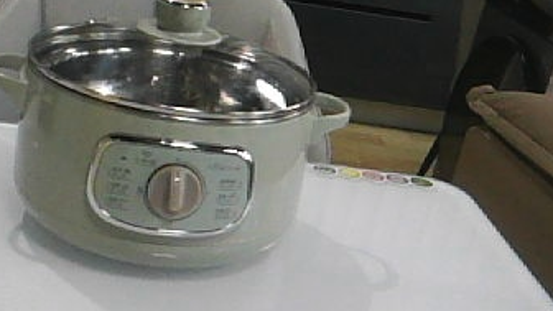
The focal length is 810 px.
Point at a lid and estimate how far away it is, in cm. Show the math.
Pixel: (224, 81)
Opposite edges: (30, 59), (313, 89)
Span in the image = √((313 − 30)² + (89 − 59)²) = 285 px
Physical span ≈ 22.8 cm
Depth = focal length × physical span / span in the image = 810 × 22.8 / 285 = 64.8 cm
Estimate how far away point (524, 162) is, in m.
1.50
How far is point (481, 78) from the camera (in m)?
2.21
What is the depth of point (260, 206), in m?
0.62
